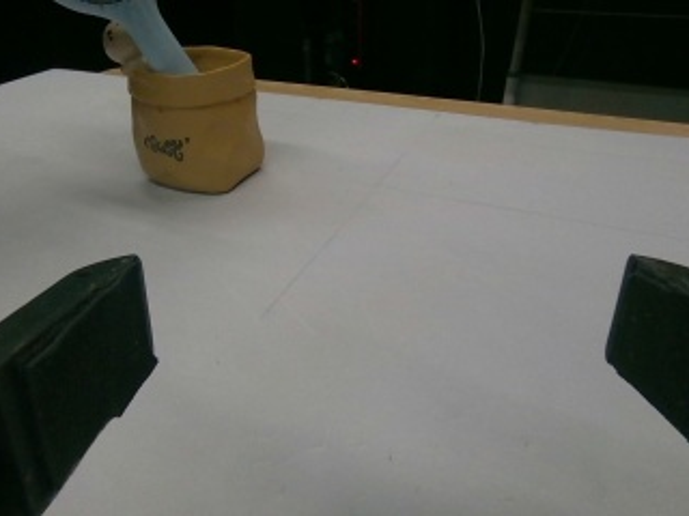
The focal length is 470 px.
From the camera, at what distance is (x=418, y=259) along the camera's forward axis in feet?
0.792

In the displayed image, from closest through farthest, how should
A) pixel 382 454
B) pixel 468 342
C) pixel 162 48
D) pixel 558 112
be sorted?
pixel 382 454
pixel 468 342
pixel 162 48
pixel 558 112

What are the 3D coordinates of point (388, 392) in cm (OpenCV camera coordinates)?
(1.6, 5.0, 17.4)

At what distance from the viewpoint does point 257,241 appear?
0.259m

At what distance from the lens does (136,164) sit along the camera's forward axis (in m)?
0.351

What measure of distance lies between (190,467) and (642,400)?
15.9 centimetres

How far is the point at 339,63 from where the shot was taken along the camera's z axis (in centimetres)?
193.6

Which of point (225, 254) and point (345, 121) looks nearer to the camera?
point (225, 254)

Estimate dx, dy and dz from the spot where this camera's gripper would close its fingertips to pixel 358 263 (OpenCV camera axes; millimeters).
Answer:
(-1, -6, 127)

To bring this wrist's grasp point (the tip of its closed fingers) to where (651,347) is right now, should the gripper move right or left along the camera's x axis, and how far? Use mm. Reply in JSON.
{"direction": "right", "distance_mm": 45}

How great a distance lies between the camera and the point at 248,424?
6.49 inches

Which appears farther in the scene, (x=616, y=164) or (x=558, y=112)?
(x=558, y=112)

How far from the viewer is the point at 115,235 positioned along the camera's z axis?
10.62 inches

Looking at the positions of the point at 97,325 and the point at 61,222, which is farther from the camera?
the point at 61,222

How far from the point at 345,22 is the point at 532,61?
782mm

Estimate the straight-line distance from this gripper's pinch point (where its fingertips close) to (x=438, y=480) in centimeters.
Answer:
7.4

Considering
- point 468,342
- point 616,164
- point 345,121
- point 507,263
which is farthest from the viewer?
point 345,121

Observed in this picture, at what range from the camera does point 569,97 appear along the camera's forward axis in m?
1.515

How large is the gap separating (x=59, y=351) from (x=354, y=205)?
23.4 cm

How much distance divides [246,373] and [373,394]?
5.1 centimetres

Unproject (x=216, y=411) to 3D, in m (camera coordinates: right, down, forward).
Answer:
(-0.047, 0.056, 0.170)

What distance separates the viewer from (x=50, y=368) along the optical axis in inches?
2.37

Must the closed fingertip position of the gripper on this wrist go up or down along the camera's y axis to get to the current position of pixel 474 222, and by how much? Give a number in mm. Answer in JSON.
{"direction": "up", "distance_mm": 29}

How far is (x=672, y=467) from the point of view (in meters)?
0.147

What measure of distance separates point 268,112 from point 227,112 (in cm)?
15.9

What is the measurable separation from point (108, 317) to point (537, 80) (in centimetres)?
170.7

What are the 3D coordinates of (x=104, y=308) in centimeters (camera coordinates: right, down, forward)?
(-3.8, 0.8, 7.3)
